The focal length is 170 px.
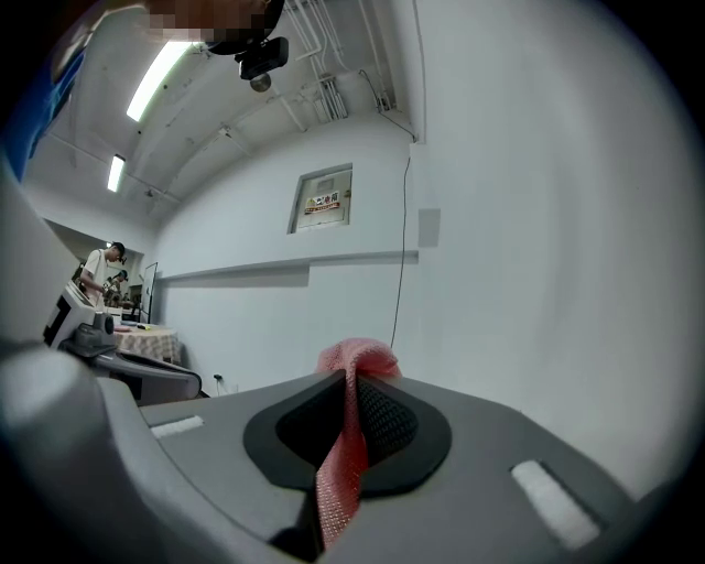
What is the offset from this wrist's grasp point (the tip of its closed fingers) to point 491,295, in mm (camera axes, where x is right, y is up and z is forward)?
(313, 31, 201)

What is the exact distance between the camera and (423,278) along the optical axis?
0.791 m

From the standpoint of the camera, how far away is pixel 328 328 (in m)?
0.925

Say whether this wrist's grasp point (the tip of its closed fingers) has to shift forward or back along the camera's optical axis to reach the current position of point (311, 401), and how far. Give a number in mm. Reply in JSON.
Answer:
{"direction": "back", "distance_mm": 37}

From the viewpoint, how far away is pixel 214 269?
1.318 meters

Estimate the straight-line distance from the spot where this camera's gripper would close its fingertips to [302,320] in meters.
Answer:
1.069

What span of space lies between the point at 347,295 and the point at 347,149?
3.765 feet

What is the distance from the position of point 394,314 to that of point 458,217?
0.536 metres

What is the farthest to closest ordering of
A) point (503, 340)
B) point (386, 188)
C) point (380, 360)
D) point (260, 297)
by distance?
point (260, 297), point (386, 188), point (503, 340), point (380, 360)

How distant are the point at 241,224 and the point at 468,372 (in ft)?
5.918

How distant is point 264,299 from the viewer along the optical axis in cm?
122.5

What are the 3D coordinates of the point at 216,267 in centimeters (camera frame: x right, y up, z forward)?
(-129.9, 17.8, 129.8)

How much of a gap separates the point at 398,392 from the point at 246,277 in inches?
62.91

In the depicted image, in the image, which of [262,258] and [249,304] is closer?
[262,258]

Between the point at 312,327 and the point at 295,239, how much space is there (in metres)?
0.585

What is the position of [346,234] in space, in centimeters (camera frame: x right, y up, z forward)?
(-4.5, 30.4, 94.6)

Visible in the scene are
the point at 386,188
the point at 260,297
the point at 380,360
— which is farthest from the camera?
the point at 260,297

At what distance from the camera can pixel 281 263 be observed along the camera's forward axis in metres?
1.116

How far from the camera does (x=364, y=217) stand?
0.933 meters

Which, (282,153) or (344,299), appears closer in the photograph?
(344,299)

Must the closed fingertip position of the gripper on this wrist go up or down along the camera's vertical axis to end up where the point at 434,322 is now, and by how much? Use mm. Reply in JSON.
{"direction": "down", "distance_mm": 117}

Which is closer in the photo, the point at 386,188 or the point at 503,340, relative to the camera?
the point at 503,340

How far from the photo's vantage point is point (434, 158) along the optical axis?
0.654 m

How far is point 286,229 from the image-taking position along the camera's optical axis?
109.7cm

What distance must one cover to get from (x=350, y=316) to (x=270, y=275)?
2.552 feet

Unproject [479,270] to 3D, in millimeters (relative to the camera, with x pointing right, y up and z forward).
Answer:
(323, 40, 367)

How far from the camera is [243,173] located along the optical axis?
1481 mm
